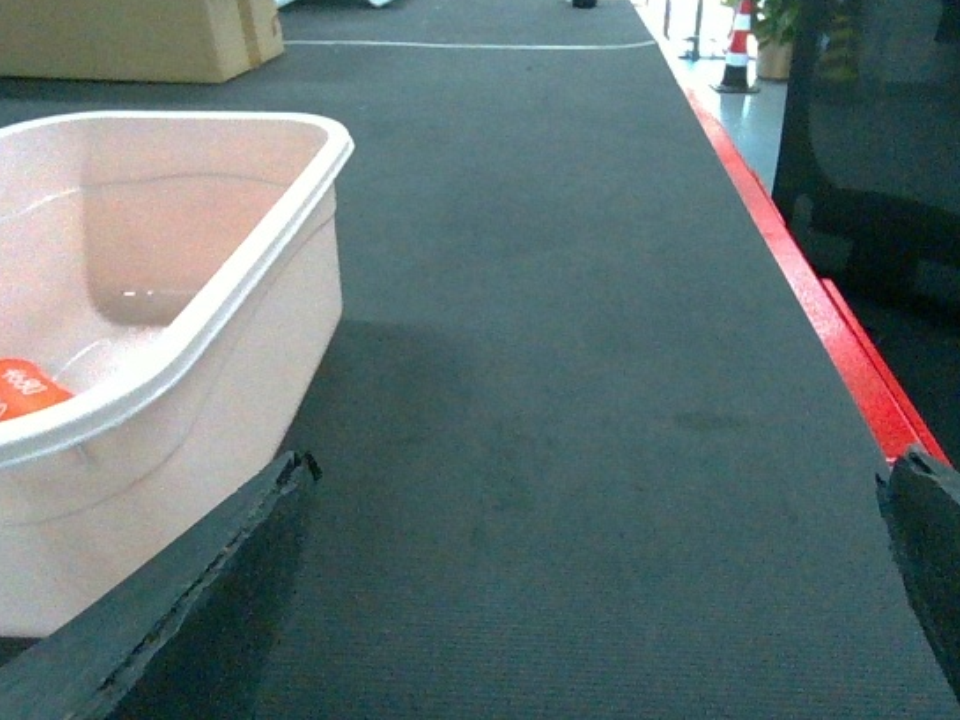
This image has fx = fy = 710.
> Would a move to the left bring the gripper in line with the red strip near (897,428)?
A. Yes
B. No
B
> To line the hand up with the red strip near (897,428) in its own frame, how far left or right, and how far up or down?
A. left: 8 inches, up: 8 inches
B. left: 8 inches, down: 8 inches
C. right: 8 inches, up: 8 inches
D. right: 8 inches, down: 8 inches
D
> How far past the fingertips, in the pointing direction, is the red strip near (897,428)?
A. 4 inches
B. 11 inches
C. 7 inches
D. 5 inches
B
